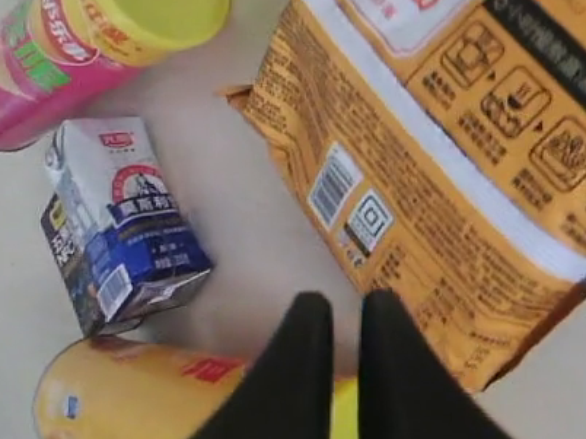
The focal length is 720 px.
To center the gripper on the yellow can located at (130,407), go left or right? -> Left
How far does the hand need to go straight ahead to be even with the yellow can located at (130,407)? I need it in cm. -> 15.9 cm
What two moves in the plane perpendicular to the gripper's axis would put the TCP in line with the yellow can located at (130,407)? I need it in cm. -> 9.3 cm to the left, then 14.6 cm down
